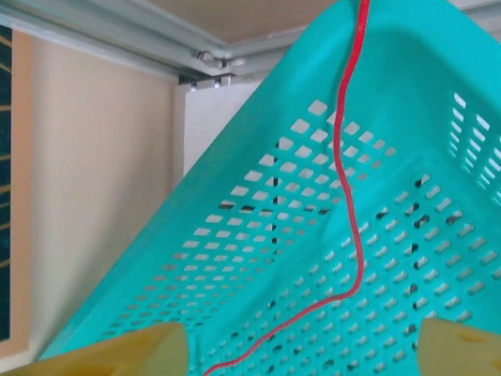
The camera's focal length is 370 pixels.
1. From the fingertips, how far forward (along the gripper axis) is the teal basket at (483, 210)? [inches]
4.0 in
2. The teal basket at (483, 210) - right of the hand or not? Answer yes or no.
yes
